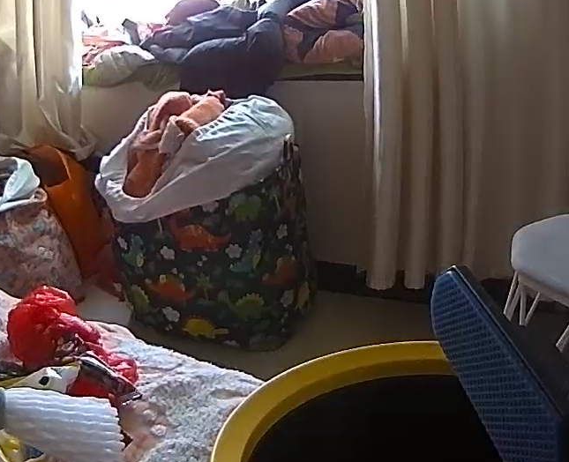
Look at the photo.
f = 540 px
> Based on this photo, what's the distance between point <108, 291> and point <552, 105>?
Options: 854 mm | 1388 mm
1388 mm
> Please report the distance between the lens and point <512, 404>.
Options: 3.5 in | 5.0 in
3.5 in
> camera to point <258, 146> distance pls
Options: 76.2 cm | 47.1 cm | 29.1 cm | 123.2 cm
123.2 cm
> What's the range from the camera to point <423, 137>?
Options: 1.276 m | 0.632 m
1.276 m
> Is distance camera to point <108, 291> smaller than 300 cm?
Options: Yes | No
Yes
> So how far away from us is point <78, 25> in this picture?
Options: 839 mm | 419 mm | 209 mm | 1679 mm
1679 mm
